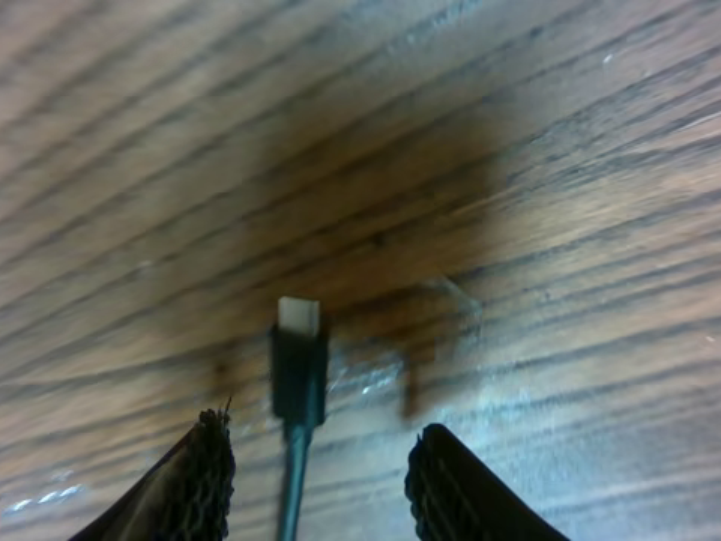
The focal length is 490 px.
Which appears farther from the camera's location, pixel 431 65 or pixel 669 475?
pixel 669 475

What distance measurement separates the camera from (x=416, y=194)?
93mm

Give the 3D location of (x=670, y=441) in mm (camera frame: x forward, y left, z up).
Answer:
(107, -66, -36)

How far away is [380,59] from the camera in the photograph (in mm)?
86

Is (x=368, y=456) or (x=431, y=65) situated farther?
(x=368, y=456)

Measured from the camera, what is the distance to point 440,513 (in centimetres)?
8.2

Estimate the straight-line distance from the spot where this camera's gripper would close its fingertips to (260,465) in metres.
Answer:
0.027

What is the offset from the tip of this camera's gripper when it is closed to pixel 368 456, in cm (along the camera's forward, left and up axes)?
(1.6, -0.7, -0.7)

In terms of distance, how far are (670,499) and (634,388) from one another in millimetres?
30

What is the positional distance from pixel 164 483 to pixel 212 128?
0.061 metres

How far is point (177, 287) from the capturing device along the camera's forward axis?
0.099 meters

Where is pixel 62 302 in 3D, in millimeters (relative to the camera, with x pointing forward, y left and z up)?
(101, 64, -7)

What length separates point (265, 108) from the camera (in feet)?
0.291

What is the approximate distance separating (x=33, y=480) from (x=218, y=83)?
106mm

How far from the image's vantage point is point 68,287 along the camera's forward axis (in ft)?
0.328

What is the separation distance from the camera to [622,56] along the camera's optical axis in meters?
0.085

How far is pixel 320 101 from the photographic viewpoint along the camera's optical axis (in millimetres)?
88

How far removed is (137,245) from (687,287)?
0.356 ft

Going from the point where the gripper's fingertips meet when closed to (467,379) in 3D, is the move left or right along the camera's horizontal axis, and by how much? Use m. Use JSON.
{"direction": "right", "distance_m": 0.028}

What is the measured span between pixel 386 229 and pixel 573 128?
0.038 metres

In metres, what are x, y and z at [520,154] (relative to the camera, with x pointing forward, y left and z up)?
(0.090, -0.029, 0.021)

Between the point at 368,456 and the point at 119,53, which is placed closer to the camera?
the point at 119,53

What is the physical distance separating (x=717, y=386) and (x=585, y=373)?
27mm

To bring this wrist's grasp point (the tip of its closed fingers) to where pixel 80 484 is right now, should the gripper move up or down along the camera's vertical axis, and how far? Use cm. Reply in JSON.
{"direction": "down", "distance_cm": 1.8}

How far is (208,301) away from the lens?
0.329 ft
